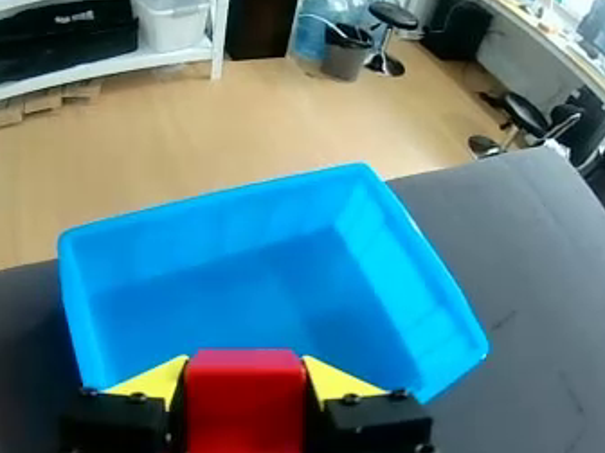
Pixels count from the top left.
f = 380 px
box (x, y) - (207, 216)
